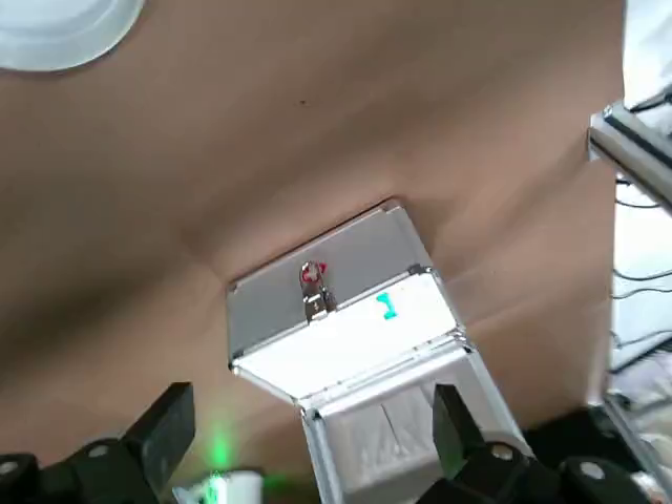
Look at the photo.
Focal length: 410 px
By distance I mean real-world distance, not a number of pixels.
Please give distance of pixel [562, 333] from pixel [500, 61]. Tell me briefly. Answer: roughly 683 mm
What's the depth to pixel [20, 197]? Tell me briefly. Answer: Roughly 377 mm.
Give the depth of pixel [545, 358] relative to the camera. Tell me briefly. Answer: Roughly 955 mm.
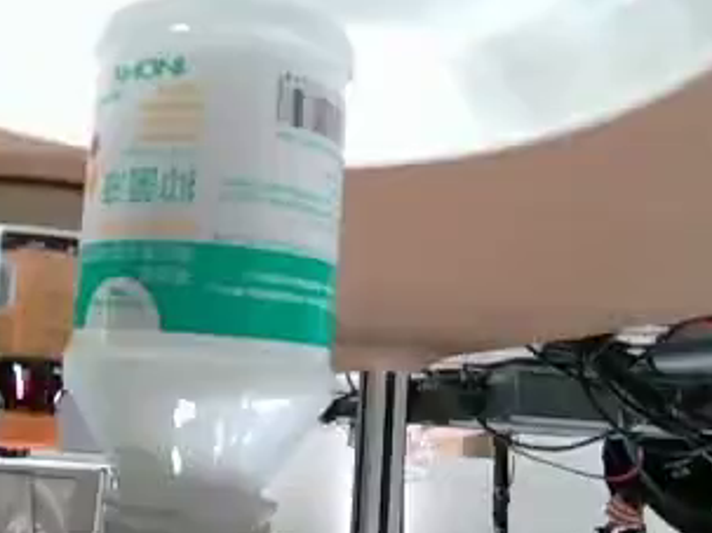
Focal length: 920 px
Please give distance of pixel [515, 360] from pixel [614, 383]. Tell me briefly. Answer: roughly 209 mm
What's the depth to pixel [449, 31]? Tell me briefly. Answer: Roughly 194 mm.
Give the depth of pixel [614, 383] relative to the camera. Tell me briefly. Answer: Roughly 708 mm.
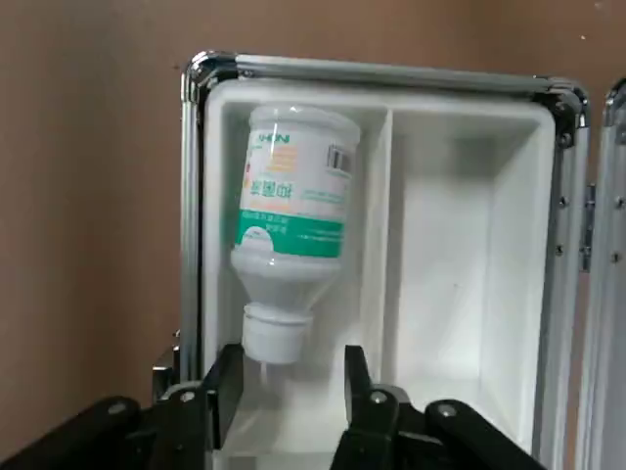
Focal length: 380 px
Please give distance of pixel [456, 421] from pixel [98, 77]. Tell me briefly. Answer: roughly 272 mm
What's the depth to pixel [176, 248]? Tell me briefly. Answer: Roughly 253 mm.
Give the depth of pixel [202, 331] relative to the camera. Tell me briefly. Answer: Roughly 146 mm.
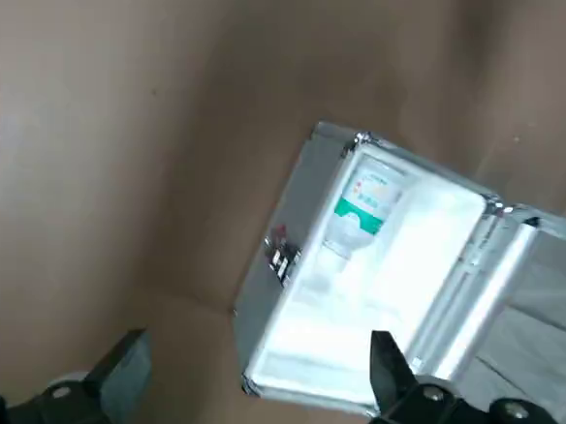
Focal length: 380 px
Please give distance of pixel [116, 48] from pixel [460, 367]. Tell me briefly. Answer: roughly 434 mm
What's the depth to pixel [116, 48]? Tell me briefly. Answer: Roughly 334 mm.
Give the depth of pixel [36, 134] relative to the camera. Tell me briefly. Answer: Roughly 340 mm.
